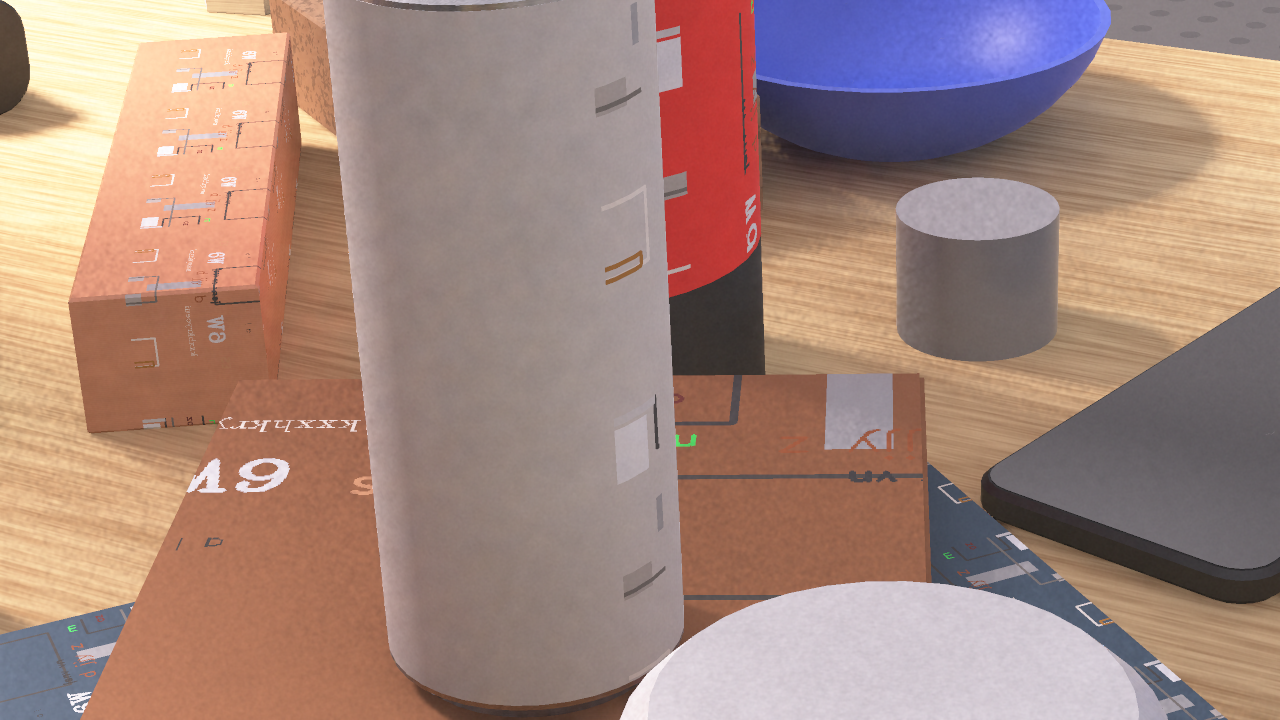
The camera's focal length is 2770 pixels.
<question>What's the depth of the bowl located at (916,60) in this frame?
Options: 163 centimetres | 46 centimetres | 87 centimetres | 25 centimetres</question>
<answer>87 centimetres</answer>
<question>So how far away from us is the cylinder located at (977,268) in this picture?
Options: 68 centimetres | 18 centimetres | 44 centimetres | 28 centimetres</question>
<answer>68 centimetres</answer>
<question>Relative to the spot at pixel (218,588), how far back does the box located at (189,234) sit?
Options: 17 centimetres | 95 centimetres | 53 centimetres | 30 centimetres</question>
<answer>17 centimetres</answer>
<question>In three-dimensional space, how far apart are the box located at (189,234) and the cylinder located at (977,268)?
Options: 20 centimetres | 6 centimetres | 13 centimetres | 9 centimetres</question>
<answer>20 centimetres</answer>
